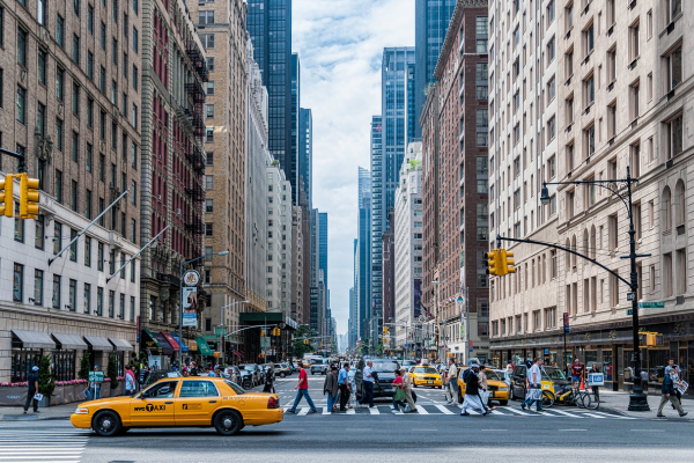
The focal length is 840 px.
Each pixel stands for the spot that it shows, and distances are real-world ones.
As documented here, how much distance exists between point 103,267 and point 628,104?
33623 mm

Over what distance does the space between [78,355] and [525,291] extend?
134ft

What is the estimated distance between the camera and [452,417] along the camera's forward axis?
29203 mm

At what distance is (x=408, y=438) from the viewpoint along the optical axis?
821 inches

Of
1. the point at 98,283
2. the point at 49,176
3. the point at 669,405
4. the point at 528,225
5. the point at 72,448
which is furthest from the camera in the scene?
the point at 528,225

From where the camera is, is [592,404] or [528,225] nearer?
[592,404]

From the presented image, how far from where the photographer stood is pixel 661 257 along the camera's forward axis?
4262 cm

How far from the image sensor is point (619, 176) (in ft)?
162

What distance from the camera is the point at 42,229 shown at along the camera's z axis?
4291 centimetres

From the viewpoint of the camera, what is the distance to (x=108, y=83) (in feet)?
181

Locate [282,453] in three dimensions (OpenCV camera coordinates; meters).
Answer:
(-1.33, 4.60, 17.50)

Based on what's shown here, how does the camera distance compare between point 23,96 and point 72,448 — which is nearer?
point 72,448

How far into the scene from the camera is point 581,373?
1652 inches

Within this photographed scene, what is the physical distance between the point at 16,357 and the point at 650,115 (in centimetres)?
3389

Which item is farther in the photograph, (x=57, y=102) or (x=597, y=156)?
(x=597, y=156)

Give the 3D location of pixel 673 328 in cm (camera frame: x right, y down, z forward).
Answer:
(1581, 467, 4078)

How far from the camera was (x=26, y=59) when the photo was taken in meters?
40.7

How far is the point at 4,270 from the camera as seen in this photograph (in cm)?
3731

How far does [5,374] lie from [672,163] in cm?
3285

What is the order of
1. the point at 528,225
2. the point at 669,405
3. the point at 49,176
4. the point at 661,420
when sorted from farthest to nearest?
the point at 528,225 > the point at 49,176 > the point at 669,405 > the point at 661,420

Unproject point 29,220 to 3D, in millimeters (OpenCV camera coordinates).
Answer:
(-15252, -528, 40500)

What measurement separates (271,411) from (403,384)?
11.4 metres

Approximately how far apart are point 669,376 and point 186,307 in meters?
46.3
